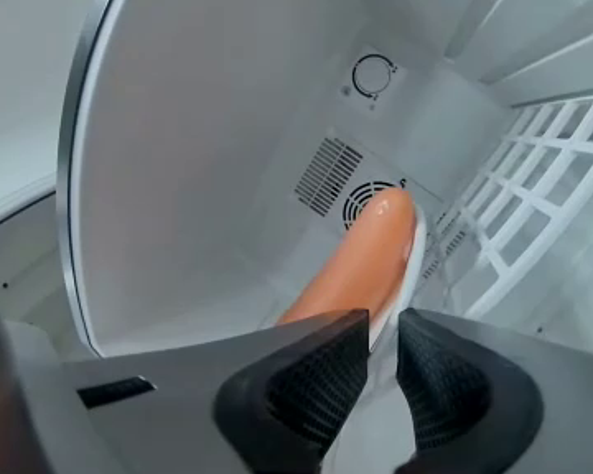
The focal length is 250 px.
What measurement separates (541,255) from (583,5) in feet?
0.342

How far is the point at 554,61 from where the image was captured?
0.194ft

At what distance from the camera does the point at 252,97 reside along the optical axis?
0.177 meters

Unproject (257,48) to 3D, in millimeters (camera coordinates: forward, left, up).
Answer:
(138, 33, 117)

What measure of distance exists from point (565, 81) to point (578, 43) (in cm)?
3.8

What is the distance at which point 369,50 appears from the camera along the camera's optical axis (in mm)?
198

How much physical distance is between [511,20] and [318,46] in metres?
0.156

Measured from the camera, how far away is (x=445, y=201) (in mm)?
226

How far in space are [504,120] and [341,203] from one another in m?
0.196

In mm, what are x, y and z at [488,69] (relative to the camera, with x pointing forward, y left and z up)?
(121, -138, 126)

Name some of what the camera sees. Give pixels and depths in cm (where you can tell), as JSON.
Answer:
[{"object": "wire shelf", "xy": [546, 175]}, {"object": "sausage", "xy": [354, 267]}, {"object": "white plate", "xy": [412, 242]}, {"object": "fan vent", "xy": [330, 175], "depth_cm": 27.3}]

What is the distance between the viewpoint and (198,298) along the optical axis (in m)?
0.305

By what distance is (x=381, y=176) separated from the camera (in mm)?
246

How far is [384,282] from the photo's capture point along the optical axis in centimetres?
13.8

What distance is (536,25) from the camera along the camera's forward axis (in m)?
0.050

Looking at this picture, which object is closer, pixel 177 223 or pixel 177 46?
pixel 177 46

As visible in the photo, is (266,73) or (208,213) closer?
(266,73)

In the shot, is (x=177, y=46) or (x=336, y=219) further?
(x=336, y=219)
